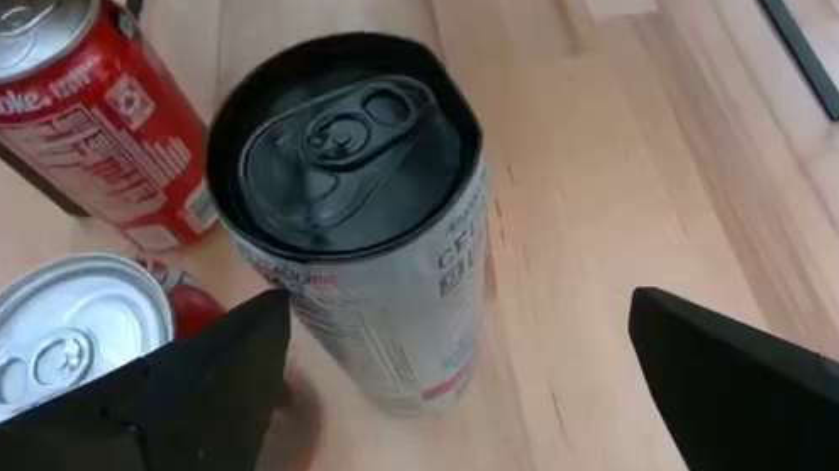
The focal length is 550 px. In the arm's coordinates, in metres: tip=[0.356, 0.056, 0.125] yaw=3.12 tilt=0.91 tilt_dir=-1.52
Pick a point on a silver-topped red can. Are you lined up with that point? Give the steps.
Silver-topped red can: pixel (46, 363)
Going straight down, the gripper lands at: (470, 428)
Error right in the image ≈ -0.095 m
Error up in the image ≈ -0.007 m, after correcting for the viewing angle (in raw pixels, the point is above the landing spot)
Image right, in the arm's axes = (cos(yaw), sin(yaw)) = (cos(3.12), sin(3.12)) = (-1.000, 0.022)
Image up, in the arm's axes = (-sin(yaw), cos(yaw)) = (-0.022, -1.000)
Move = error right × image right + error up × image up = -0.095 × (-1.000, 0.022) + (-0.007) × (-0.022, -1.000) = (0.095, 0.005) m
New position = tip + move = (0.356, 0.056) + (0.095, 0.005) = (0.451, 0.061) m
Distance to move = √(0.095² + 0.005²) = 0.095 m
Lined up (within 0.02 m)? 0.095 ≥ 0.02, so no
